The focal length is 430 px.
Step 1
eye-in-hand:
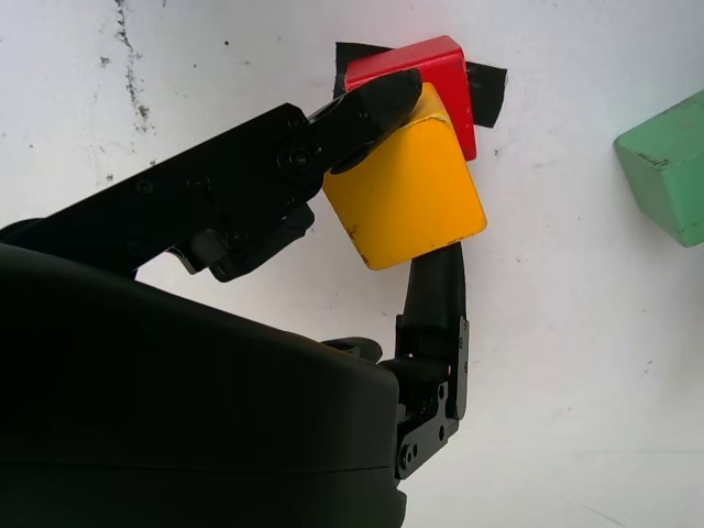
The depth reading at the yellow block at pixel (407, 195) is thirteen centimetres.
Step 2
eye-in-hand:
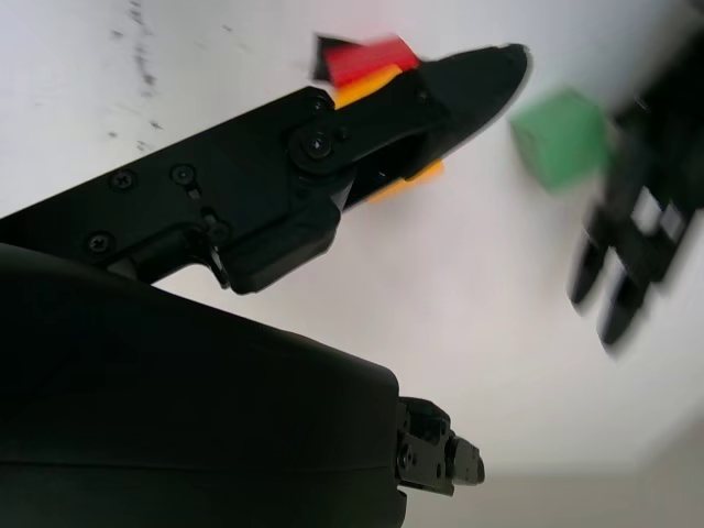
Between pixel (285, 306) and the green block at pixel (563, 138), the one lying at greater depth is pixel (285, 306).
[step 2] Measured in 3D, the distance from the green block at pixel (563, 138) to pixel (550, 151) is one centimetre.
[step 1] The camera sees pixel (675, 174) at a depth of nineteen centimetres.
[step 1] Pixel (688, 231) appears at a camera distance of twenty centimetres.
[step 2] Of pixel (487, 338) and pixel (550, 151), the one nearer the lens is pixel (550, 151).
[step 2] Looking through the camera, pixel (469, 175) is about thirty-five centimetres away.
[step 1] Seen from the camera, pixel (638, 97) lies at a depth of twenty-one centimetres.
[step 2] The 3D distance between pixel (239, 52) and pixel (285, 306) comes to twenty-three centimetres.
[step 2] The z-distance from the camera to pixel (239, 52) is twenty-seven centimetres.
